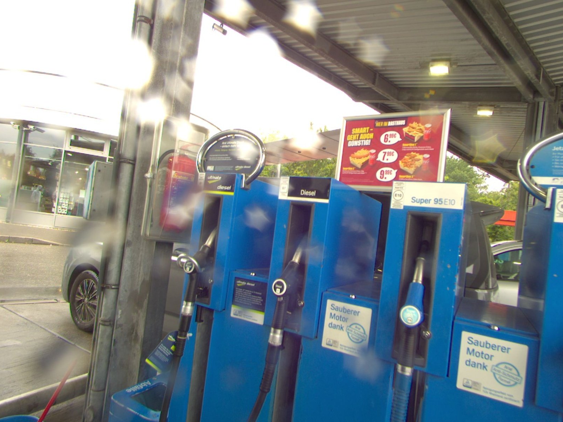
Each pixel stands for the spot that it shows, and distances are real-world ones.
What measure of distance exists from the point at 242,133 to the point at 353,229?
1.90ft

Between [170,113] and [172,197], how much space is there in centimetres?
47

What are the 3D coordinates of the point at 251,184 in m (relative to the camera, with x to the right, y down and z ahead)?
(-0.12, -0.10, 1.36)

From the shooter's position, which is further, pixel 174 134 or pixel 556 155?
pixel 556 155

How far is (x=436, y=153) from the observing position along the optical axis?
1.26 meters

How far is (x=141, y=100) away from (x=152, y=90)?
0.34 ft

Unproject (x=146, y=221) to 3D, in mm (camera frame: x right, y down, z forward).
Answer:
(-740, 57, 1910)

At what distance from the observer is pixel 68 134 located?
13.2 m

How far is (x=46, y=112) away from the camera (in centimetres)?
1272

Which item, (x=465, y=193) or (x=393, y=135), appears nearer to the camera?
(x=465, y=193)

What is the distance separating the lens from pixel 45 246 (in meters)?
9.48

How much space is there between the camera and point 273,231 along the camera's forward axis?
1.65 meters

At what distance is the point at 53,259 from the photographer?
7.82 meters

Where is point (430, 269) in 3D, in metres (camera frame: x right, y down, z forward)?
(0.95, 0.36, 2.20)

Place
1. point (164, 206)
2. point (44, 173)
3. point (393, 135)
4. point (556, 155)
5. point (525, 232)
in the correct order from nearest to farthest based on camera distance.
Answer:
point (393, 135) → point (525, 232) → point (164, 206) → point (556, 155) → point (44, 173)

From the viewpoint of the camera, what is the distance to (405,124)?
1.22 meters

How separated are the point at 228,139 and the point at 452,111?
0.87 m

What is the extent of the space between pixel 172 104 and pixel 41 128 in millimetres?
14641

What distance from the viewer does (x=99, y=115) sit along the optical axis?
13132 mm

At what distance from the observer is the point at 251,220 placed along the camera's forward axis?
1470mm

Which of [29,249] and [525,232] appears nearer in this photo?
[525,232]

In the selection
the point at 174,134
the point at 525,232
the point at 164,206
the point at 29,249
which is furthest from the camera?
the point at 29,249

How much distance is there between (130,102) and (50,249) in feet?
29.5
